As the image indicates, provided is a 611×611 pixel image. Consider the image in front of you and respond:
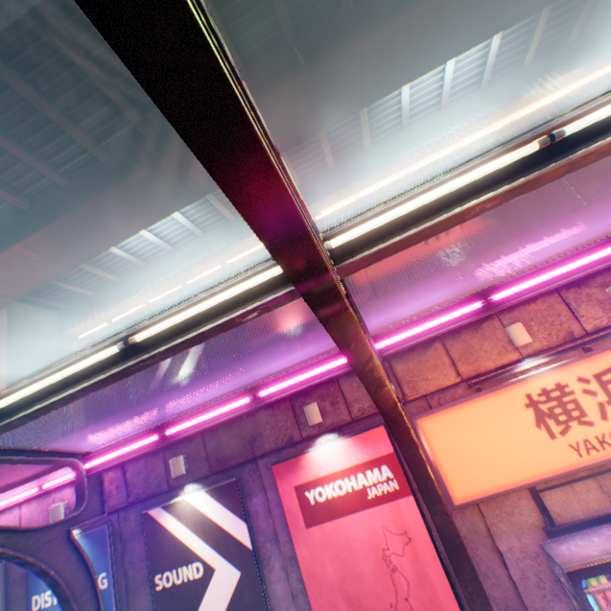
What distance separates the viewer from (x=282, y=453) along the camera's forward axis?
6911mm

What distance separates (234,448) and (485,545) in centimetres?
528

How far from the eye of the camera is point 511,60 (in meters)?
12.5

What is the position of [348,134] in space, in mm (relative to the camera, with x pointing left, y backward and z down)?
(-1829, -13046, -7257)

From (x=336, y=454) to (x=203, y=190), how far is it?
976cm

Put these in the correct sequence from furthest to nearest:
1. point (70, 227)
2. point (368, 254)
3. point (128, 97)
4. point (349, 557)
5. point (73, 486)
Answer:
1. point (70, 227)
2. point (128, 97)
3. point (73, 486)
4. point (349, 557)
5. point (368, 254)

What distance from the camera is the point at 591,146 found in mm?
2924

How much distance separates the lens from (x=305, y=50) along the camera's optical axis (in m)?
8.98

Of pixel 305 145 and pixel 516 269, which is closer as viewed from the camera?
pixel 516 269

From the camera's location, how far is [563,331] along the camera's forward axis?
19.5 feet

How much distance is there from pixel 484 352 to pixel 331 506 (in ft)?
14.5

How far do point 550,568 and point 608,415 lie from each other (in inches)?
108

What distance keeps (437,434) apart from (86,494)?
7659 mm

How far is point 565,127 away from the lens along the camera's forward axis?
9.10 feet

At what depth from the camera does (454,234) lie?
28491 mm

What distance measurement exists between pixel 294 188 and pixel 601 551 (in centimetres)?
657

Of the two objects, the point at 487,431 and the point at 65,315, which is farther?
the point at 65,315

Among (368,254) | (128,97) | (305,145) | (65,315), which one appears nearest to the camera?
(368,254)

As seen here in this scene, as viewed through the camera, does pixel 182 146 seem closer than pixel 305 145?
Yes

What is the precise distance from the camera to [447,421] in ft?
19.3

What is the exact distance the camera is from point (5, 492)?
28.4ft

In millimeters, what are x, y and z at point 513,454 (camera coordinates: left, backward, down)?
(-3715, -5473, 2653)

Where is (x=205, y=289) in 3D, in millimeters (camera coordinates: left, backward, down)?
(6792, -20885, -1116)
